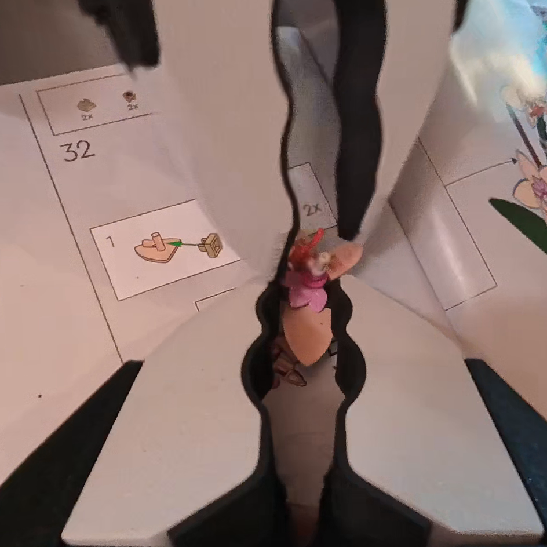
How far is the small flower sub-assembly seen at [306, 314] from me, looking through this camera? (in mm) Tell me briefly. It's 137 mm away.
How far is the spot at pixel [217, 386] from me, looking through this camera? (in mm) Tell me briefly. It's 88 mm away.
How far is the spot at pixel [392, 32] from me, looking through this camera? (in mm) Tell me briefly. It's 105 mm away.
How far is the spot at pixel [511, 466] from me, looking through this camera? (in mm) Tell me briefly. It's 67 mm away.
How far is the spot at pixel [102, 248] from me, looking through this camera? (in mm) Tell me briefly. It's 146 mm away.
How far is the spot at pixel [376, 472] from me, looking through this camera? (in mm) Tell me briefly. It's 68 mm away.
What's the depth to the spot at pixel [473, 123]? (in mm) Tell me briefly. It's about 186 mm away.
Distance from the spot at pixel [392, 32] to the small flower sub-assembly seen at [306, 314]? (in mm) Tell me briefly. Approximately 74 mm.
